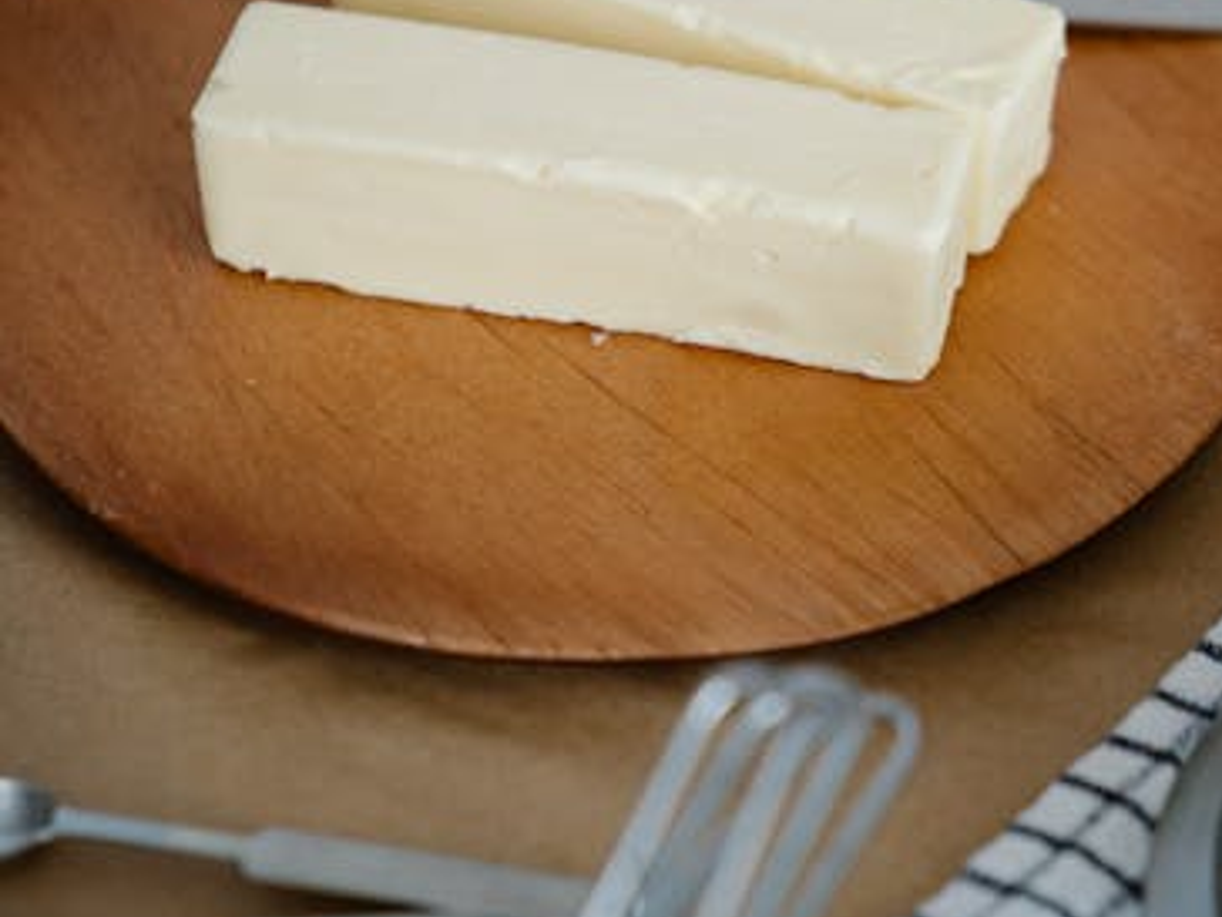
Estimate depth: the stick of butter seen at [582, 189].
Answer: 0.630m
Range to point [1203, 908]?
Answer: 0.553m
Estimate the distance from the camera to point [438, 99].
Answer: 0.643m
